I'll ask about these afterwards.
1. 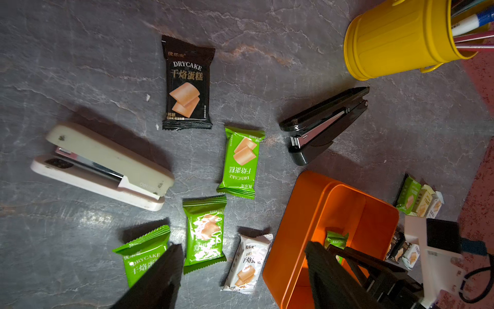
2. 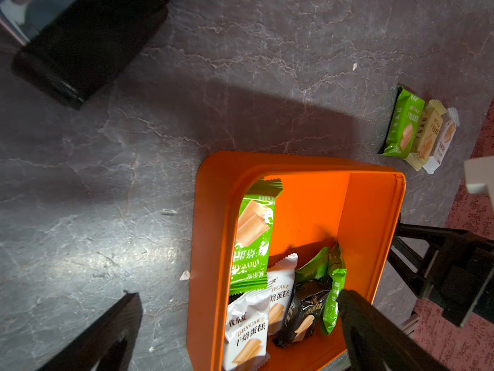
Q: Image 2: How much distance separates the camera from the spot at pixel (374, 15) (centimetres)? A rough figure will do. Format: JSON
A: {"value_cm": 21}
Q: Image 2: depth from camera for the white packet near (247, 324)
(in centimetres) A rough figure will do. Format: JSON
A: {"value_cm": 17}
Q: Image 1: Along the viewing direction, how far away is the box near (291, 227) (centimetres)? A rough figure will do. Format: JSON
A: {"value_cm": 25}
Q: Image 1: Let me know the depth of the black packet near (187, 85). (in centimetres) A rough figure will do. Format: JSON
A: {"value_cm": 18}
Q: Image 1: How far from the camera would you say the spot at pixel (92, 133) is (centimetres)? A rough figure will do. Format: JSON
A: {"value_cm": 16}
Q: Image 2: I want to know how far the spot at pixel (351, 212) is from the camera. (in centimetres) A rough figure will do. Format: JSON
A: {"value_cm": 25}
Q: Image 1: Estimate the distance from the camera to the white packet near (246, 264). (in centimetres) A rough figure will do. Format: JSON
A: {"value_cm": 24}
